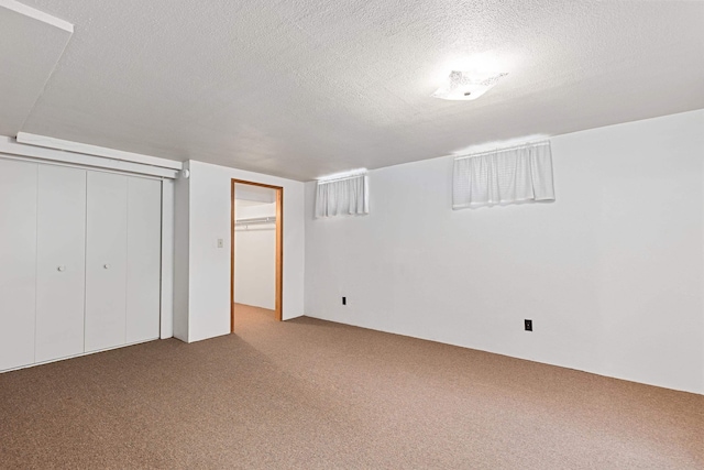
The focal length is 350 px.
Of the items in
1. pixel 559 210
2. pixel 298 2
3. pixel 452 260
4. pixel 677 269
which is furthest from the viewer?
pixel 452 260

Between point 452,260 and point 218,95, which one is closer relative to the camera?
point 218,95

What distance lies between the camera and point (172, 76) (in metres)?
2.18

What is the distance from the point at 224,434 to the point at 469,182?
3.43m

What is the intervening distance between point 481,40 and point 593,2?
487mm

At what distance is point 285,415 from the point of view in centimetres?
248

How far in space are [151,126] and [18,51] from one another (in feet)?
4.22

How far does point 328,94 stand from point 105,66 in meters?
1.36

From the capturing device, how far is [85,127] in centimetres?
312

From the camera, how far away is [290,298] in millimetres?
5656

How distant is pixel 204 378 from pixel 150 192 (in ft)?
8.58

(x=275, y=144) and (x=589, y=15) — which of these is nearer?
(x=589, y=15)

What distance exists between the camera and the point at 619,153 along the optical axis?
3.14 metres

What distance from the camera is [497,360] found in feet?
11.9

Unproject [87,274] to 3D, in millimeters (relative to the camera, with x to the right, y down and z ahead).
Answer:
(-3017, 452, 3959)

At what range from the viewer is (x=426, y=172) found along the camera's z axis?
4.48 metres

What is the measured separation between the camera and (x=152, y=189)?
4.53 meters

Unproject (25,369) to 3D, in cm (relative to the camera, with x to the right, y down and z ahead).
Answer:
(-325, 134, 346)

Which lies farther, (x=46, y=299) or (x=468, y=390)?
(x=46, y=299)

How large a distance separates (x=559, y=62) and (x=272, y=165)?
3472mm

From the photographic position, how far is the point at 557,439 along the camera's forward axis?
217cm

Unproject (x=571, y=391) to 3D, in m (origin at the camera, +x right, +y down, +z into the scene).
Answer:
(1.81, 1.29, 2.87)

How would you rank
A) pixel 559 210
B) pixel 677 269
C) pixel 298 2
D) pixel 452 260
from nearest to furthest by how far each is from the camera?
pixel 298 2, pixel 677 269, pixel 559 210, pixel 452 260
